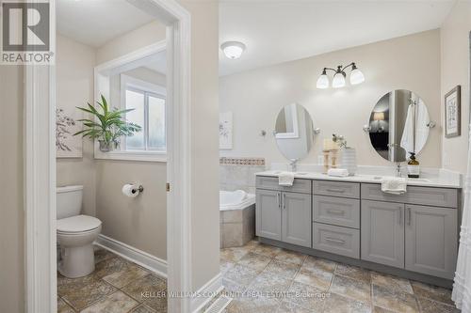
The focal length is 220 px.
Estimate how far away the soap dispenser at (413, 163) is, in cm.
228.7
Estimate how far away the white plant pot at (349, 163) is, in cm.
251.2
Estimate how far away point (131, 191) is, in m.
2.07
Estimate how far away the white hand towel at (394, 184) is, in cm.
195.5
